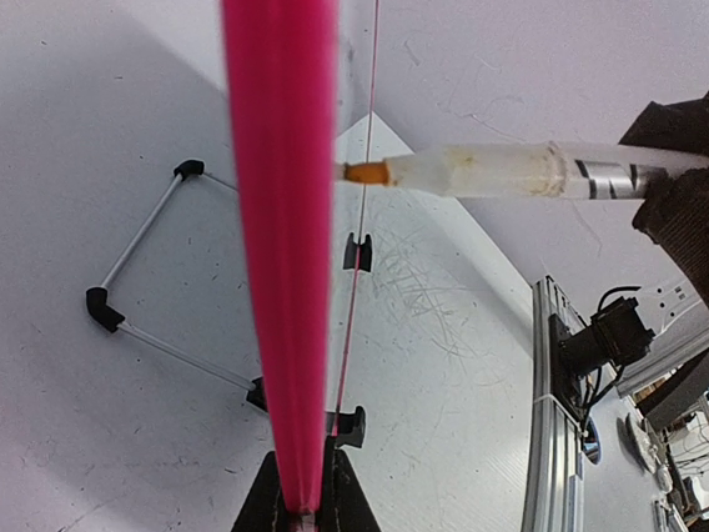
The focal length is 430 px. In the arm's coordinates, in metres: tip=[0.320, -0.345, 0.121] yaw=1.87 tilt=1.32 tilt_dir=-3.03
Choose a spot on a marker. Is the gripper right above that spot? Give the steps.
Marker: at (571, 171)
Going straight down, the gripper lands at: (159, 517)
Gap right in the image ≈ -0.006 m (measured parallel to the ground, though from here the point appears right of the landing spot)
Gap up in the image ≈ 0.019 m
Image right, in the arm's axes = (cos(yaw), sin(yaw)) = (cos(1.87), sin(1.87)) = (-0.295, 0.956)
Image up, in the arm's axes = (-sin(yaw), cos(yaw)) = (-0.956, -0.295)
Move = gap right × image right + gap up × image up = -0.006 × (-0.295, 0.956) + 0.019 × (-0.956, -0.295) = (-0.016, -0.011) m
New position = tip + move = (0.320, -0.345) + (-0.016, -0.011) = (0.304, -0.356) m
Length of the move = √((-0.016)² + (-0.011)²) = 0.019 m
Lined up (within 0.02 m)? 0.019 < 0.02, so yes
